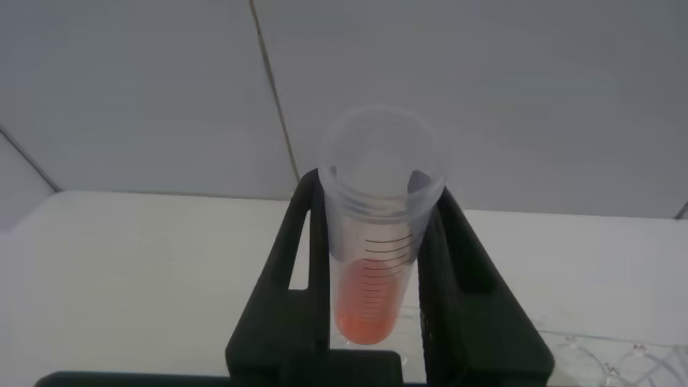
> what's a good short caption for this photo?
gripper holding a tube of reddish liquid
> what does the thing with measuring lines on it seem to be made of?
clear plastic
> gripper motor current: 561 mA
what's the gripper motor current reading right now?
561 mA
> What's the camera depth reading for the surface at (x=111, y=268) (cm)?
38.9
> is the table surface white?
yes, the table surface is white.
